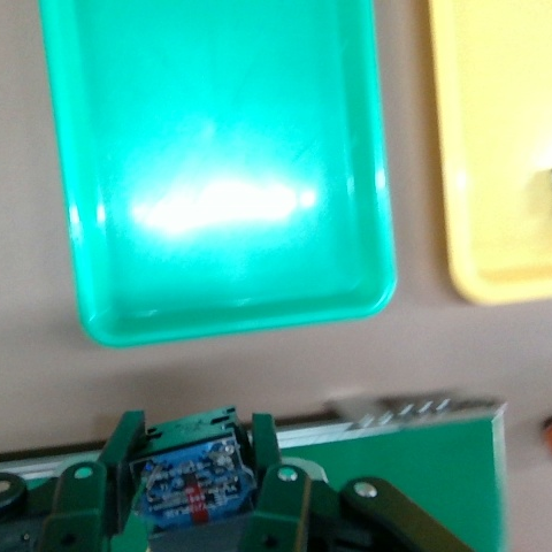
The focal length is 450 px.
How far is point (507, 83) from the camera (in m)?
0.38
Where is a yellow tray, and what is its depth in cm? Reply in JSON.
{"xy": [514, 58], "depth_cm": 37.9}
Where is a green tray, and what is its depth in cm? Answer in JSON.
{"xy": [220, 121], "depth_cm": 36.6}
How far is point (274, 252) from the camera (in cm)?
37.6
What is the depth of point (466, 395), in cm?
39.8
